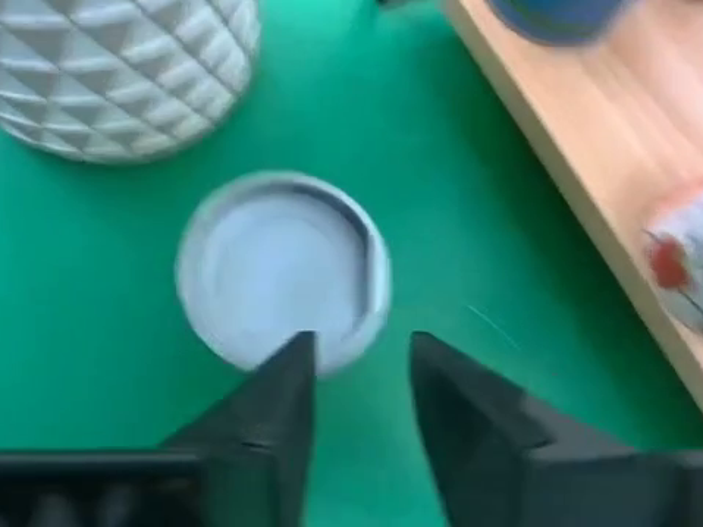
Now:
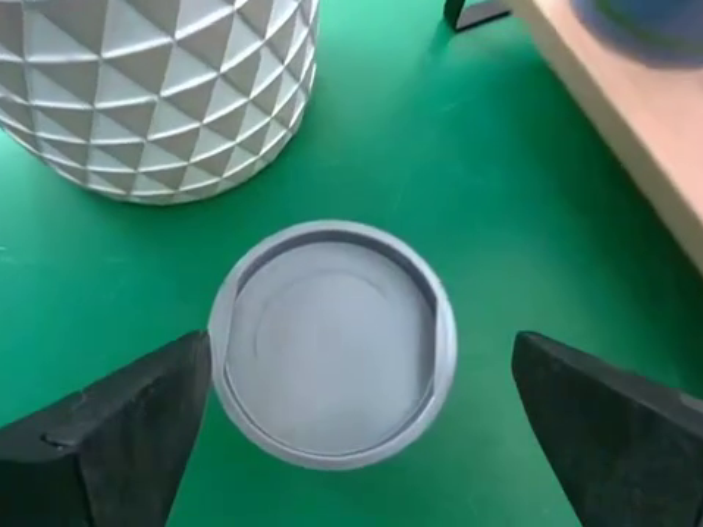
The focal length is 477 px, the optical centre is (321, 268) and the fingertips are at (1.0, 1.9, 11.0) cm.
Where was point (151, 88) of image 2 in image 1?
[112, 49]
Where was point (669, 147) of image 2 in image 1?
[555, 112]
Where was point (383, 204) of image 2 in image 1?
[322, 157]
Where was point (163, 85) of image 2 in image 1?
[124, 46]
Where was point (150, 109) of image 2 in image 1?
[111, 71]
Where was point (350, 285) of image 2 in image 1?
[296, 229]
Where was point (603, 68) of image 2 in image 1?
[504, 44]
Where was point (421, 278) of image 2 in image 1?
[356, 219]
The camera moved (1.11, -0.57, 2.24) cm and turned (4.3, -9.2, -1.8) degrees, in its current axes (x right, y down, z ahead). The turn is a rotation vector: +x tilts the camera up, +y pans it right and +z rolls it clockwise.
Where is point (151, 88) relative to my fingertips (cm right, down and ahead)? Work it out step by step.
Same point in image 1: (112, 49)
Lens distortion: small
With the camera's turn undone = (112, 49) rotated by (-4.3, 9.2, 1.8) degrees = (208, 96)
Disparity in x = 208 - 151 = 57 px
Pixels from centre = 208 - 321 = -113 px
Depth = (focal length * move right - pixels from centre * move ahead) / disparity = (477 * 1.11 - (-113) * 2.24) / 57 = (529.47 - (-253.12)) / 57 = 782.59 / 57 = 13.7 cm
Right of the camera = (x - centre x) * depth / focal length = (151 - 321) * 13.7 / 477 = -4.9 cm
Down from the camera = (y - centre y) * depth / focal length = (88 - 268) * 13.7 / 477 = -5.2 cm
From the fingertips = (right, down, depth) - fingertips = (-4.9, -5.2, 13.7) - (1.0, 1.9, 11.0) = (-5.9, -7.1, 2.7) cm
Would closing now pinch that exact spot? no
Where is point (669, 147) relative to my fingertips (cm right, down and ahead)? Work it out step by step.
Same point in image 1: (555, 112)
Lens distortion: small, but there's too little parallax to triangulate reliably
Depth: about 15.5 cm
Right of the camera: about 11.5 cm
Down from the camera: about -4.0 cm
From the fingertips = (right, down, depth) - fingertips = (11.5, -4.0, 15.5) - (1.0, 1.9, 11.0) = (10.5, -5.9, 4.5) cm
Would closing now pinch that exact spot? no
